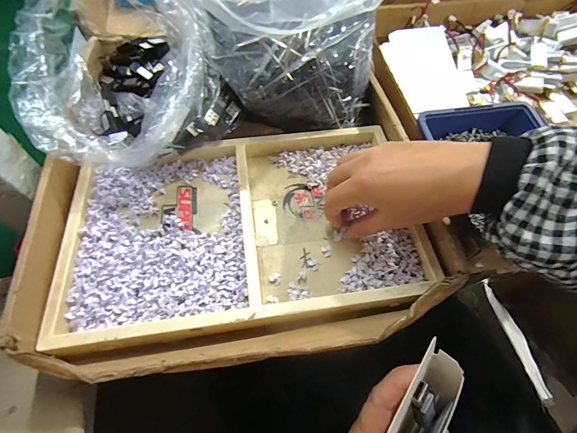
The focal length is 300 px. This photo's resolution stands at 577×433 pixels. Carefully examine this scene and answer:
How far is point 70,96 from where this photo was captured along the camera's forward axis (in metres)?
0.317

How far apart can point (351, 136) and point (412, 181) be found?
149 millimetres

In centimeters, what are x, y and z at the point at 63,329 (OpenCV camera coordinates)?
(-17.6, 8.9, 23.8)

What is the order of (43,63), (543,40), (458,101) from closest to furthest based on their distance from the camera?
(43,63)
(458,101)
(543,40)

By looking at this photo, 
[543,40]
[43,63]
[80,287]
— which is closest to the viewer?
[80,287]

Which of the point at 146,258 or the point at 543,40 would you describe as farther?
the point at 543,40

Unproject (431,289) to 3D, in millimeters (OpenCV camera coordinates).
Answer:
(115, 59, 244)

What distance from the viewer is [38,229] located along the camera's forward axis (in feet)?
0.803

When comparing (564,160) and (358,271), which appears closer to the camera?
(564,160)

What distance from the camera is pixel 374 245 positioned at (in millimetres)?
288

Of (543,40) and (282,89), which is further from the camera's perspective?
(543,40)

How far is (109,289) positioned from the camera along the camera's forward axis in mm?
254

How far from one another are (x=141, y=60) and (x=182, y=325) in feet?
1.162

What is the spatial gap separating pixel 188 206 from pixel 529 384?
2.258ft

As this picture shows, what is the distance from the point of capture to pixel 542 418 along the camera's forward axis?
418 mm

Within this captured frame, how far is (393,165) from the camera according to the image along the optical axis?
225 mm

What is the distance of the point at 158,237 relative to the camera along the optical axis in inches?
11.32

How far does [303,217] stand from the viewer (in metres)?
0.310

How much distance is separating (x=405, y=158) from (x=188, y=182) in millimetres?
219

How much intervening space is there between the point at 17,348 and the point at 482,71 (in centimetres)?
56.8

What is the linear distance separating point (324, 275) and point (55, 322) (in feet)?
0.718

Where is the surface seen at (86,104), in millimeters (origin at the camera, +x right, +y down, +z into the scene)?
(-223, -123, 336)

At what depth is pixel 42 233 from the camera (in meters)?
0.249
